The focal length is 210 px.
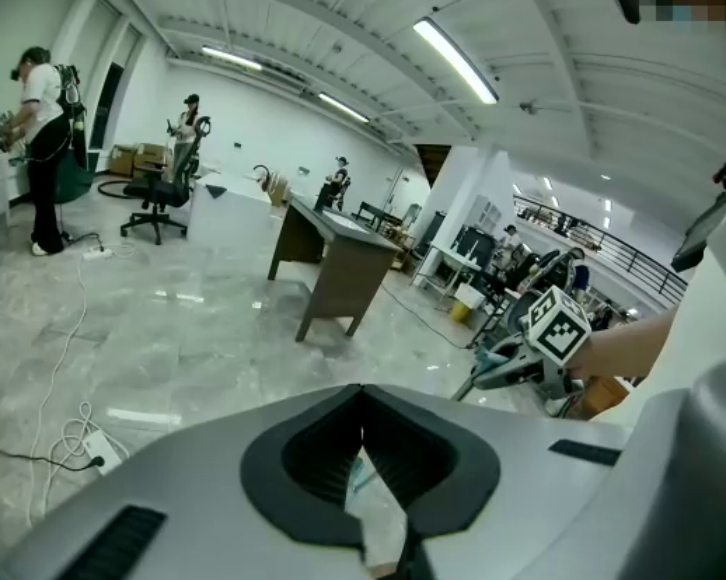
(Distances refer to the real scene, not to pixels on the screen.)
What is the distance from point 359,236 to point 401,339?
108.0cm

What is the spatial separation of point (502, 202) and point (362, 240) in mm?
5014

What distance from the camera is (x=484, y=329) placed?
2454 mm

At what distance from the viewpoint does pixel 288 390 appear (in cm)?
96.1

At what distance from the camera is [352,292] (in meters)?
1.282

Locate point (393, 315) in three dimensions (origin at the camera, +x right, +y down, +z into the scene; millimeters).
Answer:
(311, 269, 2173)

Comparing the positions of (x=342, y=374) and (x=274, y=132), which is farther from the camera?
(x=274, y=132)

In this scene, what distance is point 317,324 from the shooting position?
151.9cm

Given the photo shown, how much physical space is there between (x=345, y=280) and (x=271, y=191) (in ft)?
13.366

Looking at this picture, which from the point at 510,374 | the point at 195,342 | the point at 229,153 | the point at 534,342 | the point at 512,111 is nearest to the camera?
the point at 534,342

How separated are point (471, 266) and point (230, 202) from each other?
9.734 ft

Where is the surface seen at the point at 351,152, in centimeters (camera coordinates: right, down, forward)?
(-28.5, -348.0, 474.9)

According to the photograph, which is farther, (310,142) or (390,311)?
(310,142)

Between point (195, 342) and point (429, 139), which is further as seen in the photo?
point (429, 139)

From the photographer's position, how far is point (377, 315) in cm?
203.3

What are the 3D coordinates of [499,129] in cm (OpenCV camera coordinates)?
(213.2, -245.4, 246.2)

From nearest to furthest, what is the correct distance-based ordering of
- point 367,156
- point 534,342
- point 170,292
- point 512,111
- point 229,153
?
point 534,342, point 170,292, point 512,111, point 229,153, point 367,156

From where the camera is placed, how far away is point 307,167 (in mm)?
4619

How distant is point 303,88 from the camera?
11.184 feet

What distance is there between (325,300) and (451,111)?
3426 millimetres

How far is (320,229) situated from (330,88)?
425.6 centimetres

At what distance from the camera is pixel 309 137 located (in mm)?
4250

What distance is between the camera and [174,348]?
812 mm
